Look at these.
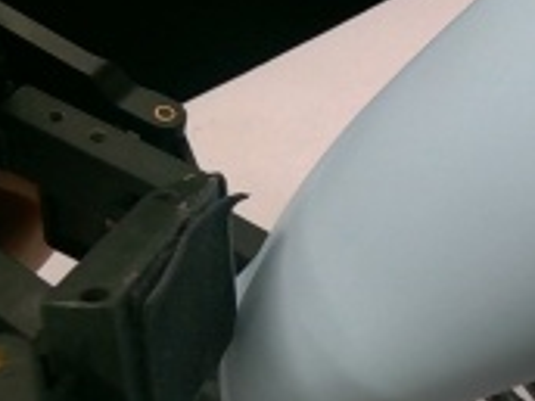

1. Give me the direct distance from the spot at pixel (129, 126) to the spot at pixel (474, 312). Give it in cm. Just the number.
10.8
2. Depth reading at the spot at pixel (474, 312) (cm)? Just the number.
7.4
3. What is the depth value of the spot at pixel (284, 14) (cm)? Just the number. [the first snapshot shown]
122.3
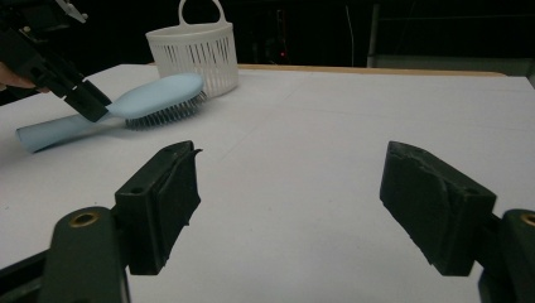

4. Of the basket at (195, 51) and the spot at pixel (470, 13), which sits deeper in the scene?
spot at pixel (470, 13)
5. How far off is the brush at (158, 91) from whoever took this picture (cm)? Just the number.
33.8
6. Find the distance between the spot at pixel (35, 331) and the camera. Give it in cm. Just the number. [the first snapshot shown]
11.9
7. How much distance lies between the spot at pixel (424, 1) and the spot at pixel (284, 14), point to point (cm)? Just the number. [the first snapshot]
73.2
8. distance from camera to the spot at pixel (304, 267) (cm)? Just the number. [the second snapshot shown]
16.2
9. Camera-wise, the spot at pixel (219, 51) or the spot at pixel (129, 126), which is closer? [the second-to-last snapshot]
spot at pixel (129, 126)
